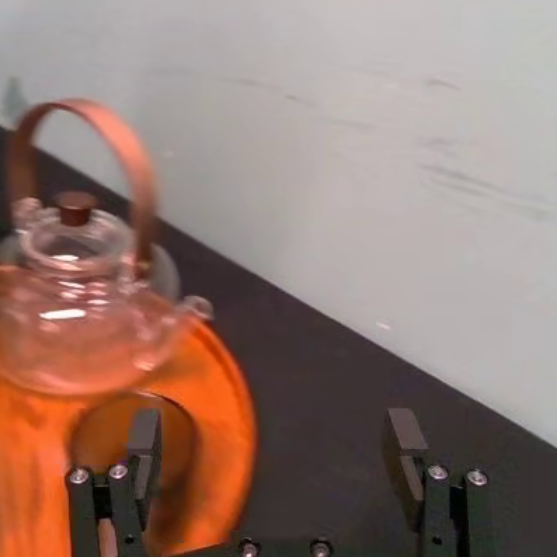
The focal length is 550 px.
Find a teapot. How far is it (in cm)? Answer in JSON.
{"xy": [90, 317], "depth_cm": 34.8}
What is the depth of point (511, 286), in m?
0.403
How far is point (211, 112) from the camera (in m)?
0.557
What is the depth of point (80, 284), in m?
0.350
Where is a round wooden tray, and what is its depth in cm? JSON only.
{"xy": [3, 432], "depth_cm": 33.8}
